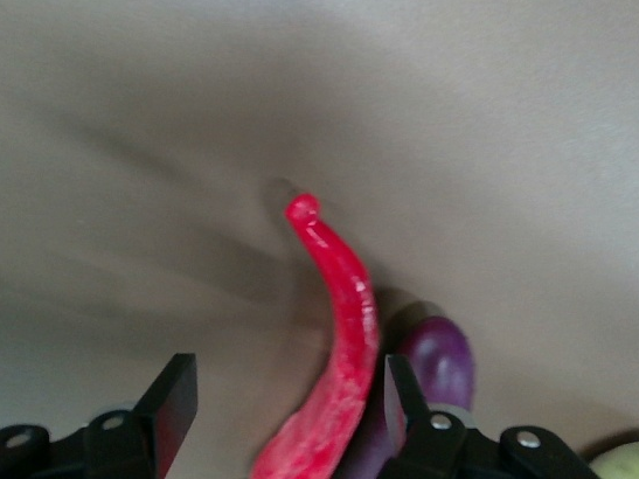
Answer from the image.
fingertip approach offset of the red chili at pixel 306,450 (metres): 0.023
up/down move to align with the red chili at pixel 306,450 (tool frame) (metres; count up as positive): -0.045
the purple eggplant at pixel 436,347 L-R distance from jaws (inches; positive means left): -2.3
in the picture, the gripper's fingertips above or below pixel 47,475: above
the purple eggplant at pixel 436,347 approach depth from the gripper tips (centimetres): 1.8
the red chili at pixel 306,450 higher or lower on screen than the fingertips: lower
